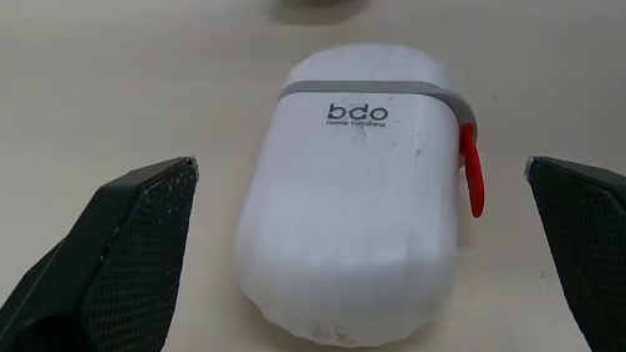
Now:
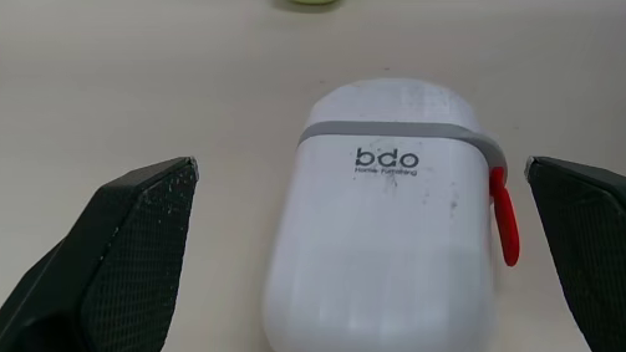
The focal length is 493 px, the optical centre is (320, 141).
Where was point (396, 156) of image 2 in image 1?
[366, 110]
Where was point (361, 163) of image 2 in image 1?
[333, 117]
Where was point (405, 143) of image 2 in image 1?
[375, 99]
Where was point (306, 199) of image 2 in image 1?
[279, 151]
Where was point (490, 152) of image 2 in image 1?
[460, 108]
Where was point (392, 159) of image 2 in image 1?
[363, 113]
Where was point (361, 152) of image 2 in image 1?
[333, 107]
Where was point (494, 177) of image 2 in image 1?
[465, 134]
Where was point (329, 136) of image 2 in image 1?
[303, 93]
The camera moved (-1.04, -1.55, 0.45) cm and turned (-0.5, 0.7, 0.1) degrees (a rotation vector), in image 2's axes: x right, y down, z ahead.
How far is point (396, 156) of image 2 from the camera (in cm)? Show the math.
In image 1: (366, 110)
Lens distortion: small
Corrected for the turn = (366, 110) rotated by (0.5, -0.7, -0.1) degrees = (360, 106)
Disparity in y = 106 - 156 = -50 px
Pixels from centre = 106 - 141 = -35 px
Depth = (focal length * move down - pixels from centre * move ahead) / disparity = (493 * (-1.55) - (-35) * 0.45) / (-50) = (-764.15 - (-15.75)) / (-50) = -748.4 / (-50) = 15.0 cm
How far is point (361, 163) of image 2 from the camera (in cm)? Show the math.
In image 1: (333, 117)
Lens distortion: small
Corrected for the turn = (333, 117) rotated by (0.5, -0.7, -0.1) degrees = (327, 113)
Disparity in y = 113 - 163 = -50 px
Pixels from centre = 113 - 141 = -28 px
Depth = (focal length * move down - pixels from centre * move ahead) / disparity = (493 * (-1.55) - (-28) * 0.45) / (-50) = (-764.15 - (-12.6)) / (-50) = -751.55 / (-50) = 15.0 cm
